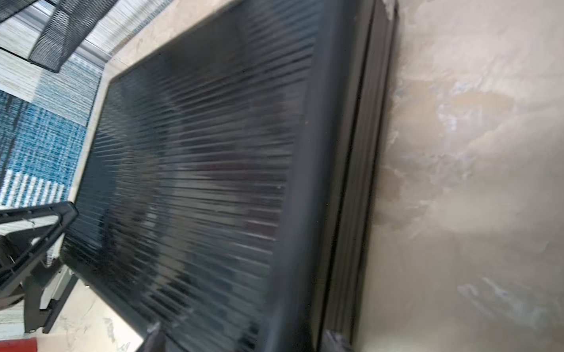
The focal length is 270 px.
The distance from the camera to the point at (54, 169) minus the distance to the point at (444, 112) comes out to 0.39 m.
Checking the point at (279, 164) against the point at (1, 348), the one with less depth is the point at (279, 164).
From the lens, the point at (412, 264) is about 0.14 m away.
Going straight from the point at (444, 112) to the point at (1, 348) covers 0.65 m.
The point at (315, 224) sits 0.10 m from the camera.
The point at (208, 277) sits 0.12 m from the camera.
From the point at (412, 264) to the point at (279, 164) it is 0.08 m.
